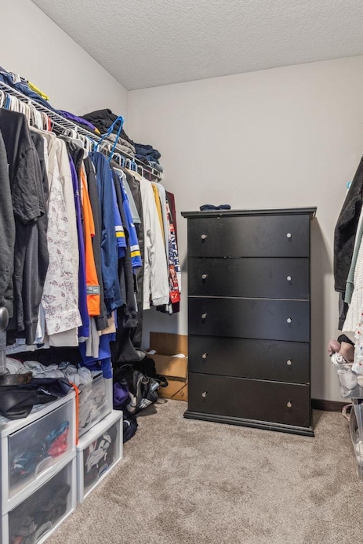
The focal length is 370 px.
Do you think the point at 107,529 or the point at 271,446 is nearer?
the point at 107,529

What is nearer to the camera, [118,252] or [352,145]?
[118,252]

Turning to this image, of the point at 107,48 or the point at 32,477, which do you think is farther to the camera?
the point at 107,48

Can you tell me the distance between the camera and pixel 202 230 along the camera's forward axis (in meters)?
2.52

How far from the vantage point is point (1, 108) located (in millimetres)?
1405

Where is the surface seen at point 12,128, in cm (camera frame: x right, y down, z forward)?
(-62, -53, 137)

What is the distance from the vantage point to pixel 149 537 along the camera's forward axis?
151 centimetres

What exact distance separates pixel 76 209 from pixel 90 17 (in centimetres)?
138

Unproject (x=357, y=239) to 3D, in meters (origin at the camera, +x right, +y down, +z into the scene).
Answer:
(0.64, -0.12, 1.32)

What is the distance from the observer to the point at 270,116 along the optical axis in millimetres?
2787

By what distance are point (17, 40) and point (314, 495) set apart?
274 cm

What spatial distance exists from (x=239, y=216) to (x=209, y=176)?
69cm

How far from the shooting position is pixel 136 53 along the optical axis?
2.58 metres

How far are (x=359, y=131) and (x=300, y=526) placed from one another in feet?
7.96

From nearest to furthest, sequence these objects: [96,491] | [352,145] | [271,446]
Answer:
[96,491]
[271,446]
[352,145]

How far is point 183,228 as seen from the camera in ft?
10.1

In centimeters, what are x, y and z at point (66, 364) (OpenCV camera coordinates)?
(-57, 45, 190)

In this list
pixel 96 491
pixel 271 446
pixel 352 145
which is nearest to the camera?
pixel 96 491

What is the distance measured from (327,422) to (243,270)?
3.81 ft

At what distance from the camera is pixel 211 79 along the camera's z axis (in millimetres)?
2922

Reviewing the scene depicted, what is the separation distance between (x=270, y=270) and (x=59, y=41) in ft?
6.42

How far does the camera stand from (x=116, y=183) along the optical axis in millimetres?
1984

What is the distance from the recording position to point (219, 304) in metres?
2.49
